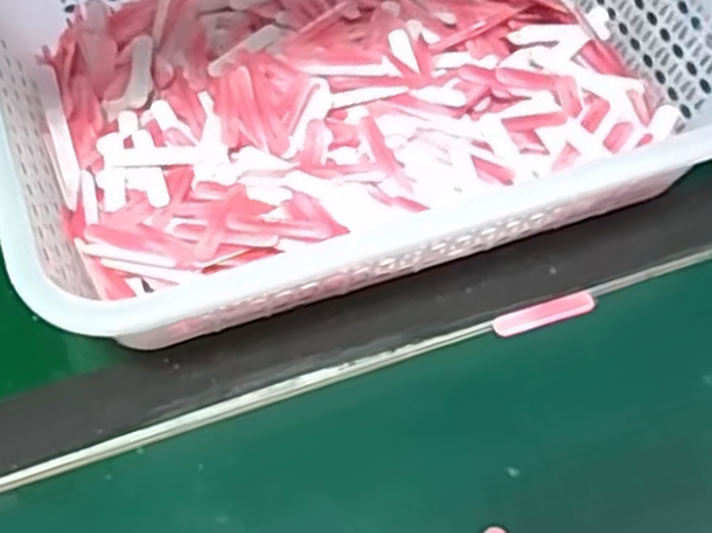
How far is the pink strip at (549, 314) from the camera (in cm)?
42.4
